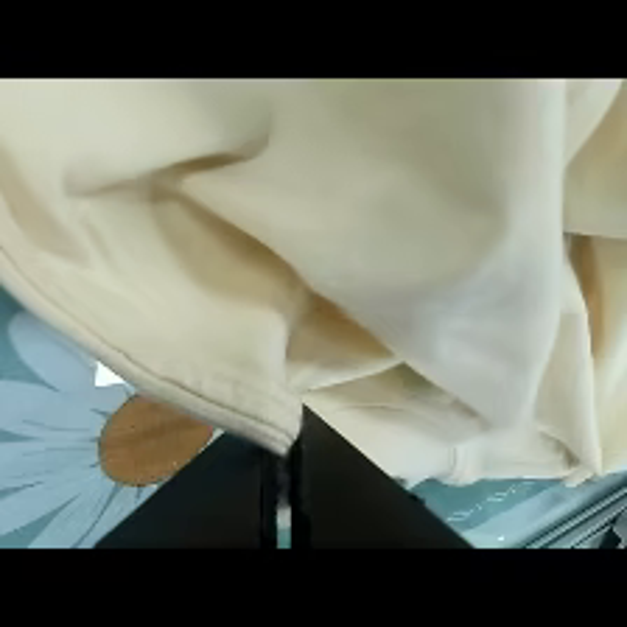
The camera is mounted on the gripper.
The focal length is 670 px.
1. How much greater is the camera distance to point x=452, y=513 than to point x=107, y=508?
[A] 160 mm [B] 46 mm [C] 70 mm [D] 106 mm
A
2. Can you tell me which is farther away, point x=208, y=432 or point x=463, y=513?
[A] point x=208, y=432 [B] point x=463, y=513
B
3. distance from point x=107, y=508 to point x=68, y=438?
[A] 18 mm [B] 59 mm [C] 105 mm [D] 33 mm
D
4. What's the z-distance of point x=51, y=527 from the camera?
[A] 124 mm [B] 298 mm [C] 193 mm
C
